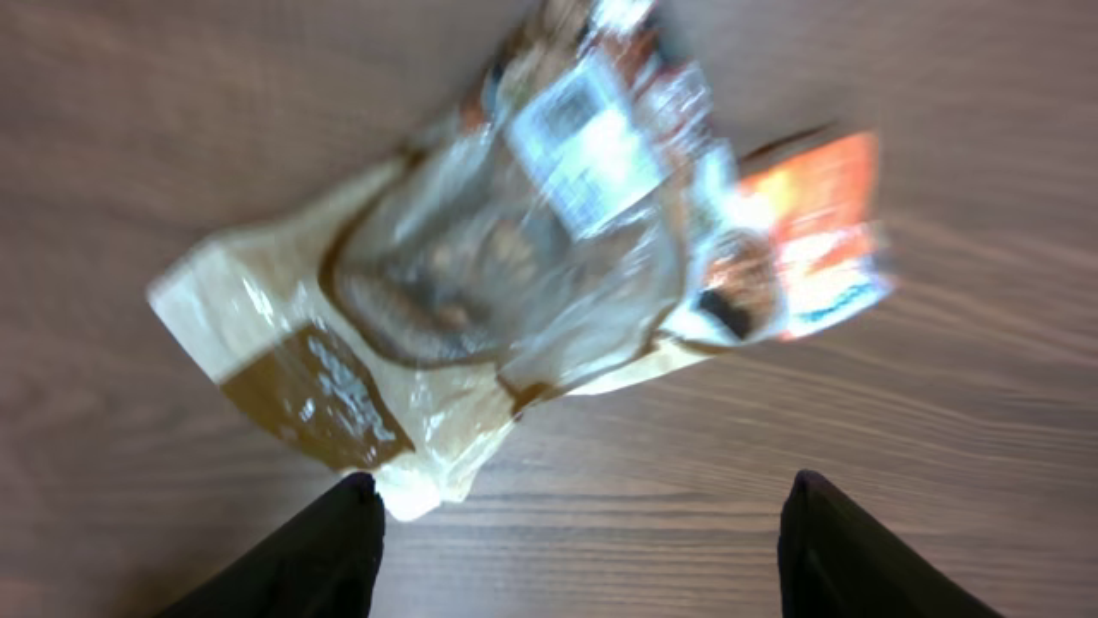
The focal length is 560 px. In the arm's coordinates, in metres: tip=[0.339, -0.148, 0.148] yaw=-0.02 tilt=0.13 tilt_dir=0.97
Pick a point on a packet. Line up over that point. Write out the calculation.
Packet: pixel (546, 258)
Going straight down, the gripper lands at: (526, 285)
Gap right in the image ≈ 0.007 m
Gap up in the image ≈ 0.011 m
Image right, in the arm's axes = (cos(yaw), sin(yaw)) = (cos(-0.02), sin(-0.02)) = (1.000, -0.020)
Image up, in the arm's axes = (-sin(yaw), cos(yaw)) = (0.020, 1.000)
Move = gap right * image right + gap up * image up = 0.007 * (1.000, -0.020) + 0.011 * (0.020, 1.000) = (0.007, 0.011) m
Target = tip + move = (0.339, -0.148) + (0.007, 0.011) = (0.346, -0.137) m
Length of the move = sqrt(0.007^2 + 0.011^2) = 0.013 m
Lined up before moving (within 0.02 m)? 0.013 < 0.02, so yes
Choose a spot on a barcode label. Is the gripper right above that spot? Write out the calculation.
Barcode label: pixel (577, 143)
Going straight down, the gripper lands at: (526, 285)
Gap right in the image ≈ 0.018 m
Gap up in the image ≈ 0.053 m
Image right, in the arm's axes = (cos(yaw), sin(yaw)) = (cos(-0.02), sin(-0.02)) = (1.000, -0.020)
Image up, in the arm's axes = (-sin(yaw), cos(yaw)) = (0.020, 1.000)
Move = gap right * image right + gap up * image up = 0.018 * (1.000, -0.020) + 0.053 * (0.020, 1.000) = (0.019, 0.053) m
Target = tip + move = (0.339, -0.148) + (0.019, 0.053) = (0.358, -0.095) m
Length of the move = sqrt(0.019^2 + 0.053^2) = 0.056 m
Lined up (within 0.02 m)? 0.056 >= 0.02, so no
